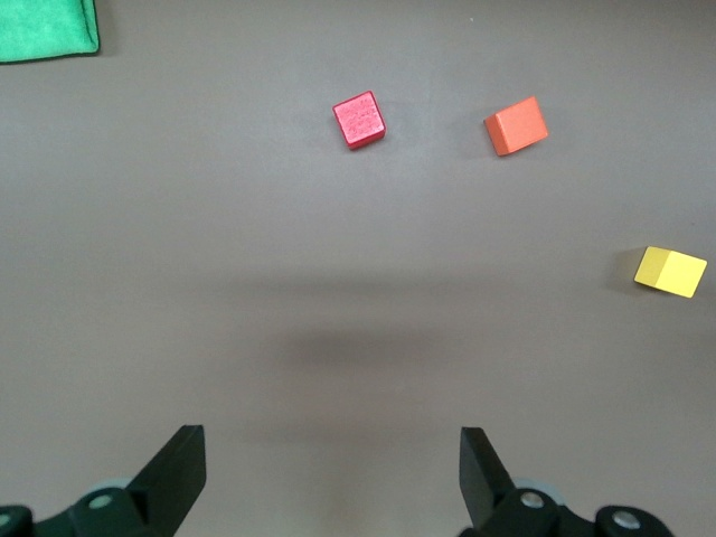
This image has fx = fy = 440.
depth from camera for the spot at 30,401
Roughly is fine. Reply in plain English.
Approximately 62 centimetres.
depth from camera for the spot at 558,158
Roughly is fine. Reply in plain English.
Approximately 55 centimetres.
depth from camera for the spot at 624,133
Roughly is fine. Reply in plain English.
Approximately 55 centimetres.
